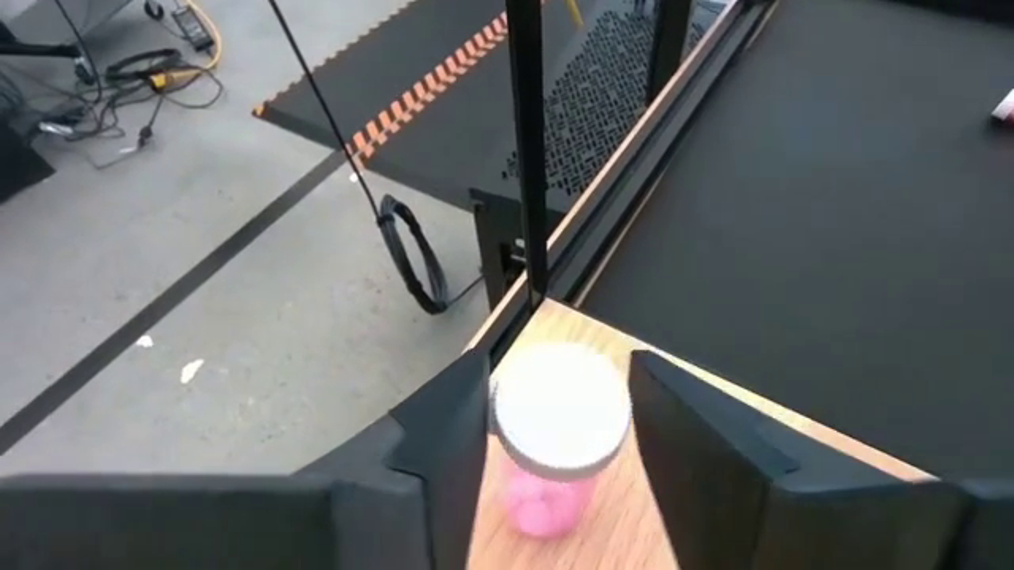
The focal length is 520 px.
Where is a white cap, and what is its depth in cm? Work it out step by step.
Location: (561, 396)
Edge pixels: (493, 412), (629, 412)
Size in pixels = 629 − 493 = 136 px
True size ≈ 2.5 cm
Distance = focal length × true size ÷ size in pixels = 520 × 2.5 ÷ 136 = 9.6 cm
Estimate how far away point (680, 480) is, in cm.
8.0
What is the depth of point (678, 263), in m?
0.246
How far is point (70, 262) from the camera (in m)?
1.417
